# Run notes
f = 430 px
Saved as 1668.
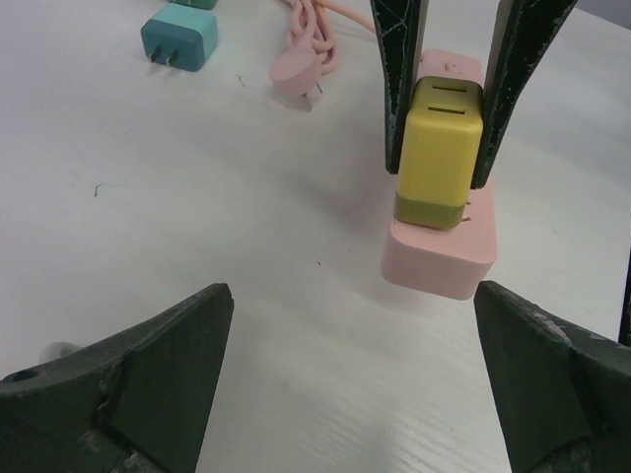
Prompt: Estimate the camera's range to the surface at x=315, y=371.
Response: 208 millimetres

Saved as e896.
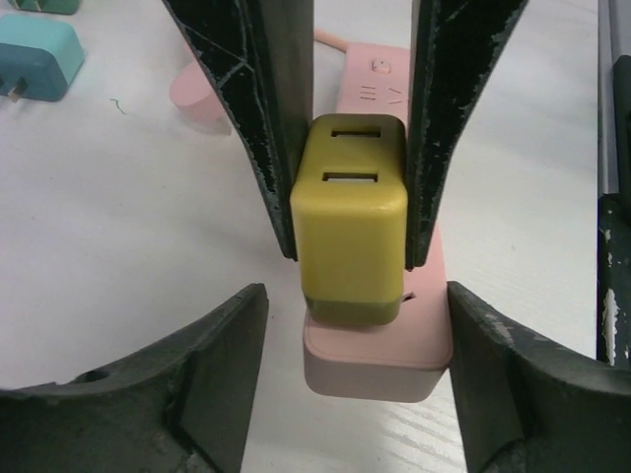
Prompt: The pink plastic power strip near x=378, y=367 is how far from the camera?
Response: 114 millimetres

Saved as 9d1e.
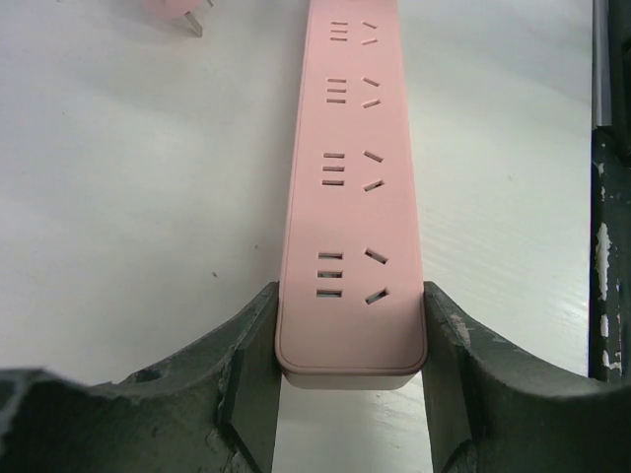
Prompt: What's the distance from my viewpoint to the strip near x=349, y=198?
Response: 145 millimetres

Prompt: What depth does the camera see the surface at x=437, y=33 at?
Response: 267 millimetres

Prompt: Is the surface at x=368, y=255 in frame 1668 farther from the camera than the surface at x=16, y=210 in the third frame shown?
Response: yes

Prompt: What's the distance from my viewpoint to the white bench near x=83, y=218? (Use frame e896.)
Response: 230 millimetres

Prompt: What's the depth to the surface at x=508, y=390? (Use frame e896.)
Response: 81 millimetres

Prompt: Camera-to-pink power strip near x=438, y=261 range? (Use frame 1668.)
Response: 163 millimetres

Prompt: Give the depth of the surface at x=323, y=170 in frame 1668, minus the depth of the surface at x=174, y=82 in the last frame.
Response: 72 millimetres

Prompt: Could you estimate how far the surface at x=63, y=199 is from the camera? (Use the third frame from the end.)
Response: 257 millimetres

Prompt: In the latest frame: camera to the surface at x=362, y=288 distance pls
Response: 126 millimetres

